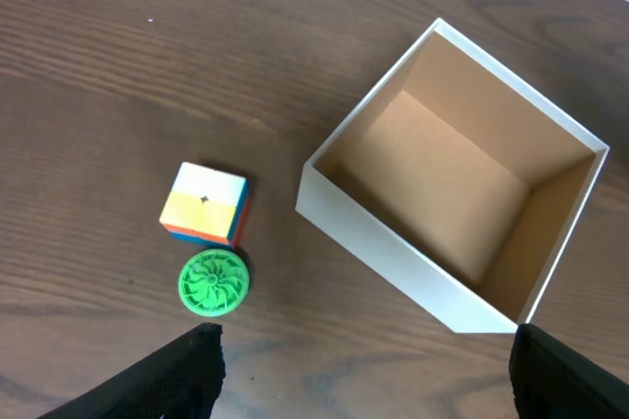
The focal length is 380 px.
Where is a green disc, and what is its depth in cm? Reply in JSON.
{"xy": [214, 275], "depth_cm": 29.0}
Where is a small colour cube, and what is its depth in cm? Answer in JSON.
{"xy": [202, 215], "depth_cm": 27.8}
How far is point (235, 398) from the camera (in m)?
0.29
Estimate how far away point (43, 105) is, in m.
0.33
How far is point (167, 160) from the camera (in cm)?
33.4
